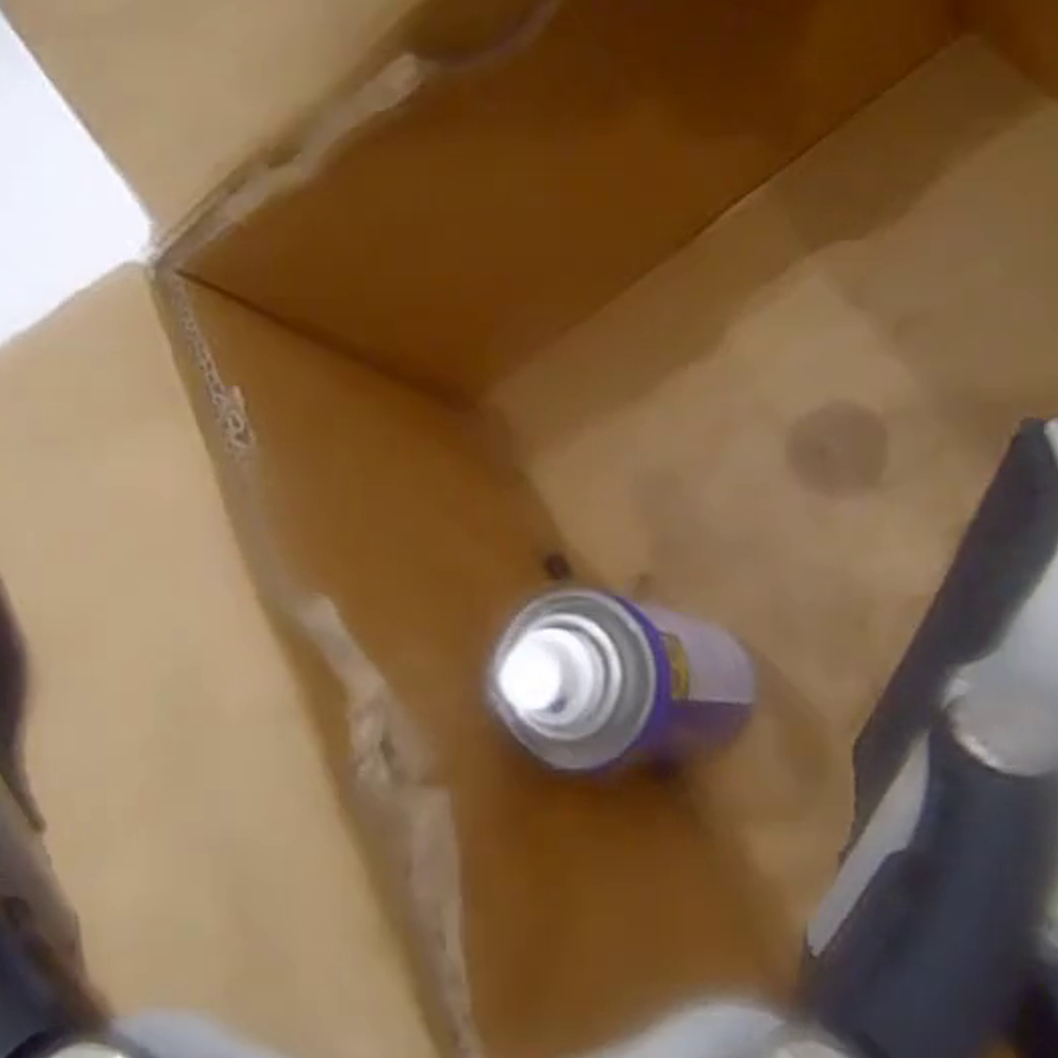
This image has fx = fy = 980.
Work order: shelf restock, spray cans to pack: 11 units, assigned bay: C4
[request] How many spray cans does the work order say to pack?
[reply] 11 units
[request] how wide would u say the object at pixel 542,675 is
[reply] Roughly 2.6 centimeters.
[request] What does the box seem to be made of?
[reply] Brown cardboard.
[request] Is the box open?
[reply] Yes, it's open.
[request] Range to the object at pixel 542,675?
[reply] Roughly 22.5 centimeters.
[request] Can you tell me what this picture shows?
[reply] A purple can with a silvery top and a white nozzle stands in the corner of an otherwise empty, open cardboard box, with parts of a gripper at the edges.
